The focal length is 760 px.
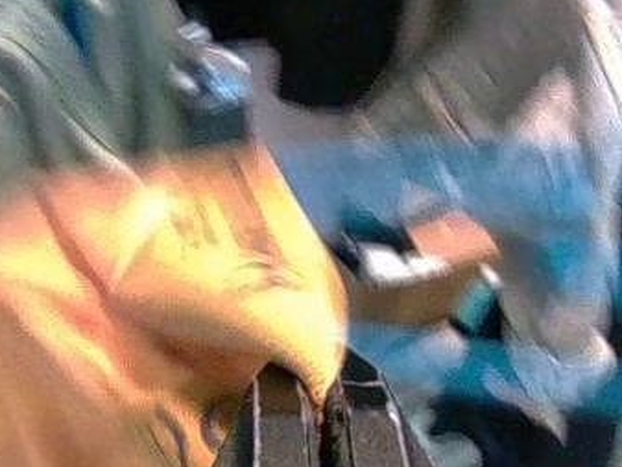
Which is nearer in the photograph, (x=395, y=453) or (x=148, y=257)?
(x=395, y=453)

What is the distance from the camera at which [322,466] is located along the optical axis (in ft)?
0.27

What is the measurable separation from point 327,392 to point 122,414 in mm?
54

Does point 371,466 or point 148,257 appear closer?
point 371,466

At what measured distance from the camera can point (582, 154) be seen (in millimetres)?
415

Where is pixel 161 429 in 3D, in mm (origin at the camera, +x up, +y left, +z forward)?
(-33, 26, 125)

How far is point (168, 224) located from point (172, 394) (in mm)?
34

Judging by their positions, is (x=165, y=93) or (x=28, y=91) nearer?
(x=28, y=91)

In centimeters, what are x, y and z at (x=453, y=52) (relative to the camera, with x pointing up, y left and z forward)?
(11.6, -9.0, 49.8)

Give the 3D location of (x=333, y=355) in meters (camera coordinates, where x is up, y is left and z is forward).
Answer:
(-0.016, -0.003, 0.096)

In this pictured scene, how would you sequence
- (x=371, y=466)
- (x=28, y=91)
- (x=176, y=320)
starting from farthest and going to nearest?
(x=28, y=91), (x=176, y=320), (x=371, y=466)

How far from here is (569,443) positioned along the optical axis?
0.58 metres

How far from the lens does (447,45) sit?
50.7 cm

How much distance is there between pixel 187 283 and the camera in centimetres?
12.2

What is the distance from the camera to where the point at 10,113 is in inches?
11.20

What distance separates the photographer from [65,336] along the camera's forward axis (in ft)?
0.46

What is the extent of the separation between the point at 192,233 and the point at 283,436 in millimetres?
62

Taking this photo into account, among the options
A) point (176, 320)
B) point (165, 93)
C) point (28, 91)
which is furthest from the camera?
point (165, 93)

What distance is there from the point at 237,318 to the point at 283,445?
0.102 ft

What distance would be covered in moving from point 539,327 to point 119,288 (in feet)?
1.35

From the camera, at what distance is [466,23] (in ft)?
1.63

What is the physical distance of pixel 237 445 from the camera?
0.08m

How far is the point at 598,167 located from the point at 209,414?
13.45 inches
